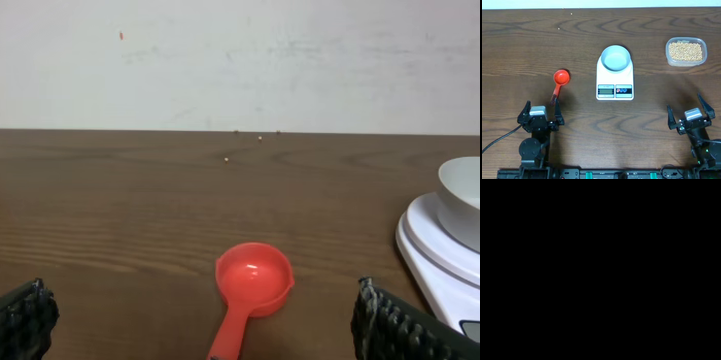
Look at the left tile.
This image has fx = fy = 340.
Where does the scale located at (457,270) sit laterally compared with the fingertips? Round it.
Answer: Right: 21cm.
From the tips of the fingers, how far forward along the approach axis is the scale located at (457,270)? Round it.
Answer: 15cm.
